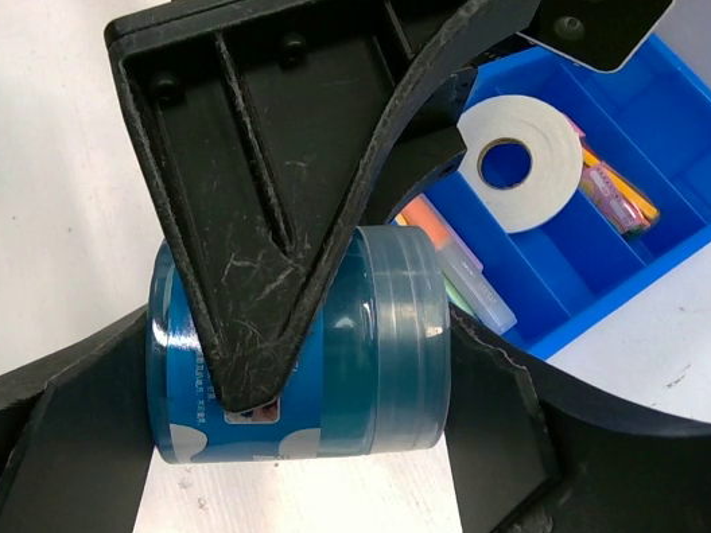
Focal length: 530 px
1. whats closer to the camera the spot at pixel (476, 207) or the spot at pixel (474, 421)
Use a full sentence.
In the comparison between the spot at pixel (476, 207) and the spot at pixel (474, 421), the closer to the camera is the spot at pixel (474, 421).
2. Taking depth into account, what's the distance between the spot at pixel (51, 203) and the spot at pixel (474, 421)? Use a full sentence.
The distance from the spot at pixel (51, 203) to the spot at pixel (474, 421) is 354mm.
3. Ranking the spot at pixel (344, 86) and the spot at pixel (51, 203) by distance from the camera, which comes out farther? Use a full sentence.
Between the spot at pixel (344, 86) and the spot at pixel (51, 203), the object deeper in the scene is the spot at pixel (51, 203).
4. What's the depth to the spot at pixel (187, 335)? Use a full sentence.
Looking through the camera, the spot at pixel (187, 335) is about 113mm away.
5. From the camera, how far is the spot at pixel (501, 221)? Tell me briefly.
The camera depth at the spot at pixel (501, 221) is 409mm.
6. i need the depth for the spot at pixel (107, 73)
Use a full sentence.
The camera is separated from the spot at pixel (107, 73) by 419mm.
